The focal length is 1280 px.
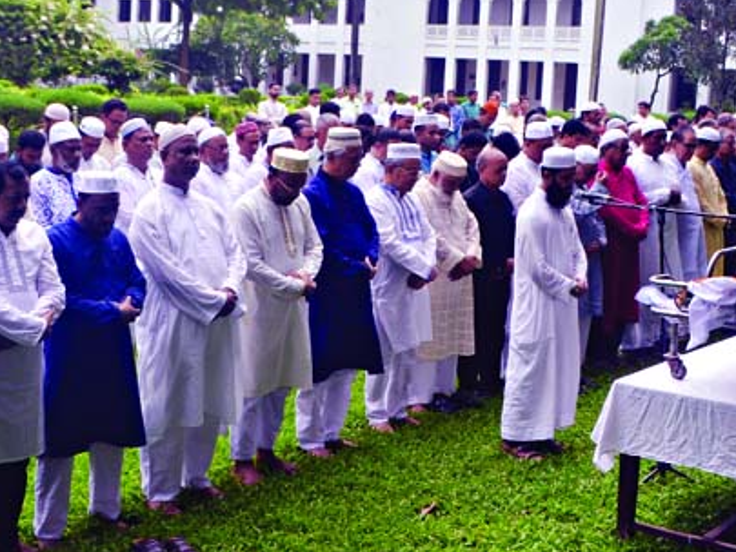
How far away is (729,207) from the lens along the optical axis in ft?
35.5

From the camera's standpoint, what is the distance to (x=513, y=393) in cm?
703

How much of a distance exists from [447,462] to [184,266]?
1.90 metres

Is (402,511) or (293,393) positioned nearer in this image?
(402,511)

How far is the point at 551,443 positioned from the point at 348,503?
1459 millimetres

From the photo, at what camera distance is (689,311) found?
5.52 metres

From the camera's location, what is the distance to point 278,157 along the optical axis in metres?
6.39

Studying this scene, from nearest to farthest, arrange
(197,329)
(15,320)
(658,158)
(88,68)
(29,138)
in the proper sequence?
(15,320) < (197,329) < (29,138) < (658,158) < (88,68)

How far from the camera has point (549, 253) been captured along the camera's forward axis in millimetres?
7065

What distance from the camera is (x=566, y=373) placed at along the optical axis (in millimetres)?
7085

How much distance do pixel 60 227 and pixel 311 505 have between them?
5.92ft

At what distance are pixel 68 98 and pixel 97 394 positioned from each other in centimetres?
1252

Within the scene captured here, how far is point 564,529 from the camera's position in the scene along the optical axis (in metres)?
5.95

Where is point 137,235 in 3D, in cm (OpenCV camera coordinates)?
(-107, -19, 595)

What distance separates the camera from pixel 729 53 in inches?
1355

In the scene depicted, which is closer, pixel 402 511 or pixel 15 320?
pixel 15 320

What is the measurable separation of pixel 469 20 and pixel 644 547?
146ft

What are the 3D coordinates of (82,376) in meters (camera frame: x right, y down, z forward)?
(-1.21, 0.43, 5.45)

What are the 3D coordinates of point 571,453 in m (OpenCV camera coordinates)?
(1.13, 0.98, 7.14)

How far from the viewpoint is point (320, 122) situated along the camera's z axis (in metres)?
11.7

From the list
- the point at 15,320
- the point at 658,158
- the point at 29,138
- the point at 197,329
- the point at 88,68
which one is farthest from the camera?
the point at 88,68

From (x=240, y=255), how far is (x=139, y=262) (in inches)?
19.7

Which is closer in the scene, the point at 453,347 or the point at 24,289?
the point at 24,289
